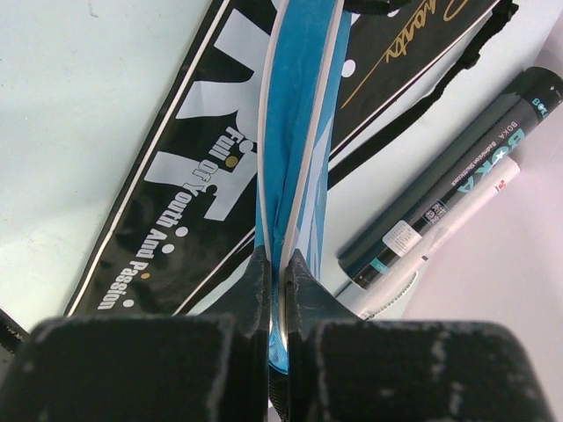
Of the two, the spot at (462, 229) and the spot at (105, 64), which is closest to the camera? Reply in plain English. The spot at (105, 64) is nearer the lens.
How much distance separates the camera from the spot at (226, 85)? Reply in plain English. About 26.3 centimeters from the camera.
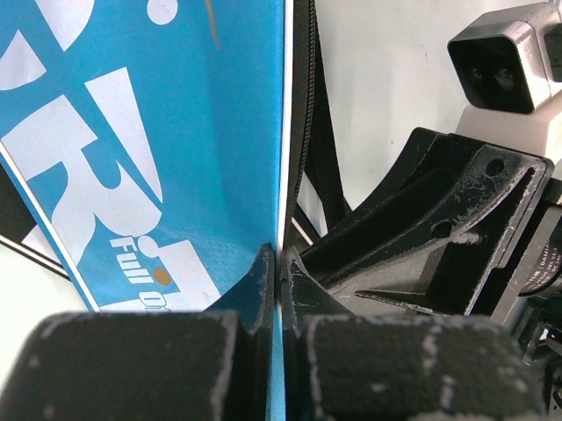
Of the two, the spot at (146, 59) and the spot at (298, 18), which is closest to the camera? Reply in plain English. The spot at (298, 18) is nearer the lens.
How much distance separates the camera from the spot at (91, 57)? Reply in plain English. About 17.5 centimeters from the camera.
